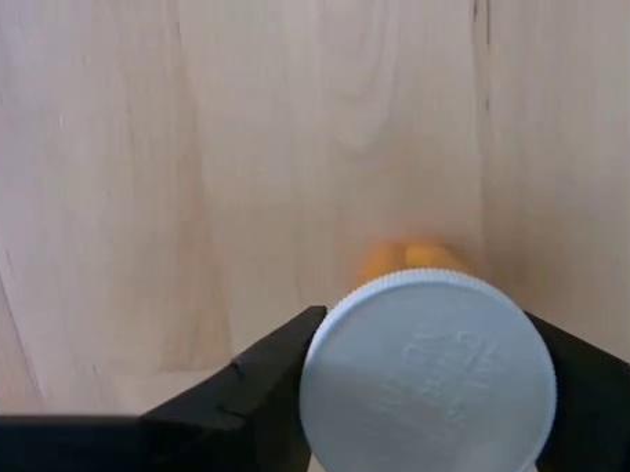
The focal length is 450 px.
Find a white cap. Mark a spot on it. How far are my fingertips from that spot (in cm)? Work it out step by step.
Where the fingertips would meet: at (422, 330), depth ~ 11.0 cm
White cap: at (428, 394), depth ~ 7.5 cm
Ahead = object depth - fingertip depth = 7.5 - 11.0 = -3.5 cm
Right of the fingertips ~ -0.2 cm
Down from the fingertips ~ 0.5 cm
Total distance = sqrt(ahead**2 + right**2 + down**2) = sqrt((-3.5)**2 + (-0.2)**2 + 0.5**2) = 3.5 cm
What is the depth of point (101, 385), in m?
0.165
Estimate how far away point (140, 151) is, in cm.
14.9
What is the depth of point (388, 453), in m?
0.075
